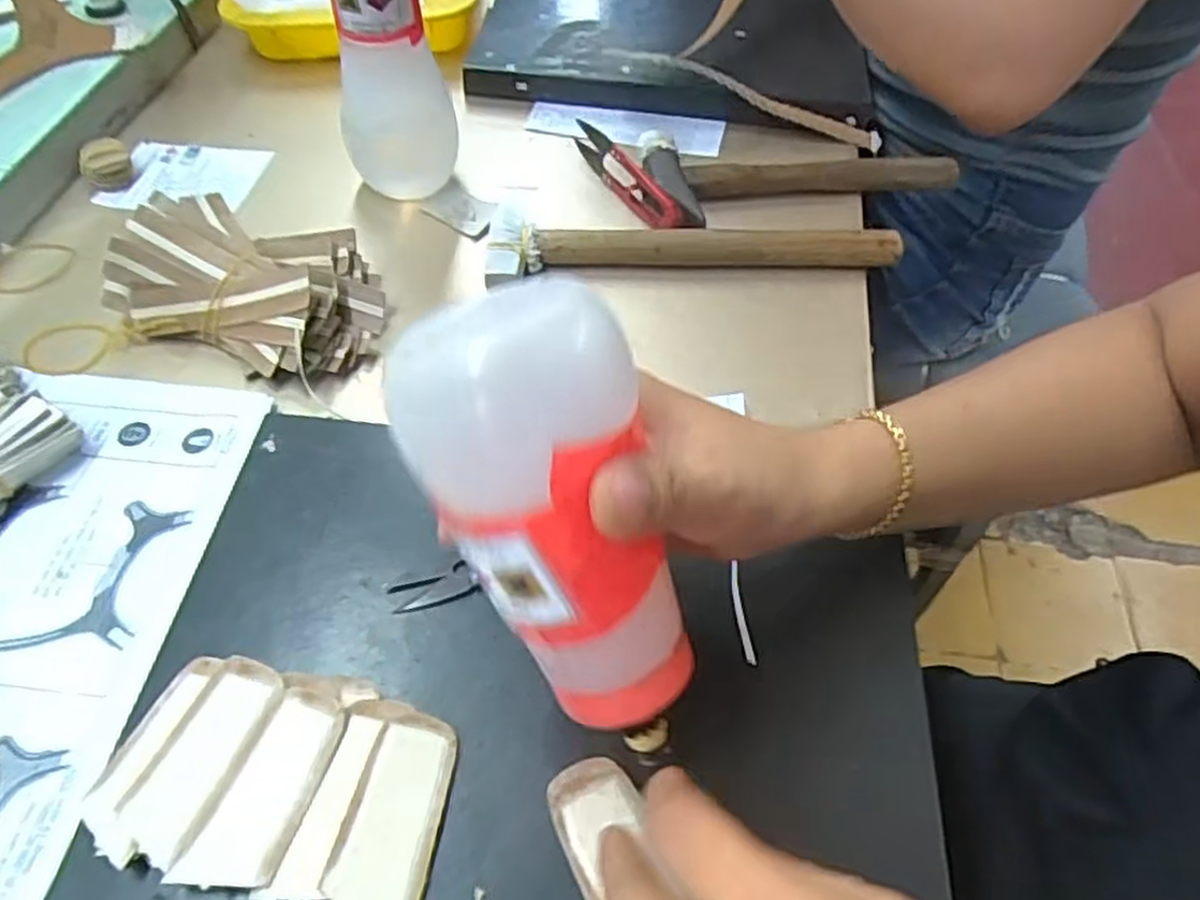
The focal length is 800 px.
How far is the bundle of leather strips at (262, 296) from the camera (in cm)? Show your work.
Edge pixels: (105, 251), (386, 324)
Actual size parallel to the image plane ≈ 16.2 cm
Apparent size = √((386 − 105)² + (324 − 251)²) = 290 px
Depth = focal length × actual size / apparent size = 800 × 16.2 / 290 = 44.7 cm
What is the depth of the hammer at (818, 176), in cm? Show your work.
Edge pixels: (648, 176), (959, 176)
Actual size parallel to the image plane ≈ 21.3 cm
Apparent size = 959 − 648 = 311 px
Depth = focal length × actual size / apparent size = 800 × 21.3 / 311 = 54.8 cm
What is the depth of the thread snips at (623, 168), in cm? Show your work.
Edge pixels: (577, 122), (681, 225)
Actual size parallel to the image plane ≈ 9.8 cm
Apparent size = √((681 − 577)² + (225 − 122)²) = 146 px
Depth = focal length × actual size / apparent size = 800 × 9.8 / 146 = 53.7 cm
